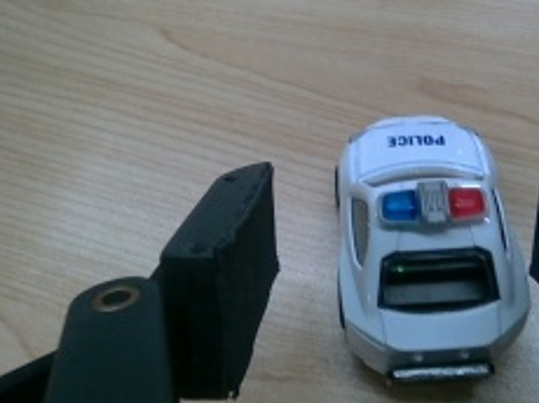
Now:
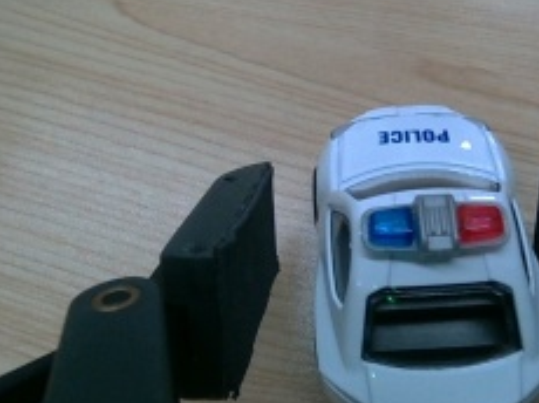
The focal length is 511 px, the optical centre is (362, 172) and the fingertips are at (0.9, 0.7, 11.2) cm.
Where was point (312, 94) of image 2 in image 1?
[332, 108]
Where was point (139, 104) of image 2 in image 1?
[185, 116]
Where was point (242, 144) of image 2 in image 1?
[273, 149]
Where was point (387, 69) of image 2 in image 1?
[394, 86]
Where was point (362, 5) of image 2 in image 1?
[371, 33]
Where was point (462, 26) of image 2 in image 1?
[457, 50]
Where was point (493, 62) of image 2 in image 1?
[482, 80]
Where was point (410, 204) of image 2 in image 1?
[414, 189]
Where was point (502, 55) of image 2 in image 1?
[490, 74]
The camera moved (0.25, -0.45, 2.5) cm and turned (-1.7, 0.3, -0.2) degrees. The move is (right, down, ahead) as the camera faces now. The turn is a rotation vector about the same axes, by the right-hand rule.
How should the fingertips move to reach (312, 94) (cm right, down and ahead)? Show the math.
In image 1: (332, 108)
Lens distortion: small
Without the rotation = (332, 108) rotated by (1.7, -0.3, 0.2) degrees = (329, 92)
Parallax in x = 329 - 312 = 17 px
Pixels from centre = 329 - 362 = -33 px
Depth = (focal length * move right - pixels from centre * move ahead) / parallax = (511 * 0.25 - (-33) * 2.5) / 17 = (127.75 - (-82.5)) / 17 = 210.25 / 17 = 12.4 cm
Right of the camera = (x - centre x) * depth / focal length = (312 - 362) * 12.4 / 511 = -1.2 cm
Down from the camera = (y - centre y) * depth / focal length = (94 - 172) * 12.4 / 511 = -1.9 cm
From the fingertips = (right, down, depth) - fingertips = (-1.2, -1.9, 12.4) - (0.9, 0.7, 11.2) = (-2.1, -2.6, 1.2) cm
Would the fingertips close on that exact spot? no
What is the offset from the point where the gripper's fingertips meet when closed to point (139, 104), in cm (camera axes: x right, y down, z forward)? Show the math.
In image 1: (185, 116)
Lens distortion: small
Without the rotation = (185, 116) rotated by (1.7, -0.3, 0.2) degrees = (182, 100)
Parallax in x = 182 - 139 = 43 px
Pixels from centre = 182 - 362 = -180 px
Depth = (focal length * move right - pixels from centre * move ahead) / parallax = (511 * 0.25 - (-180) * 2.5) / 43 = (127.75 - (-450)) / 43 = 577.75 / 43 = 13.4 cm
Right of the camera = (x - centre x) * depth / focal length = (139 - 362) * 13.4 / 511 = -5.8 cm
Down from the camera = (y - centre y) * depth / focal length = (104 - 172) * 13.4 / 511 = -1.8 cm
From the fingertips = (right, down, depth) - fingertips = (-5.8, -1.8, 13.4) - (0.9, 0.7, 11.2) = (-6.7, -2.5, 2.2) cm
Would the fingertips close on that exact spot? no
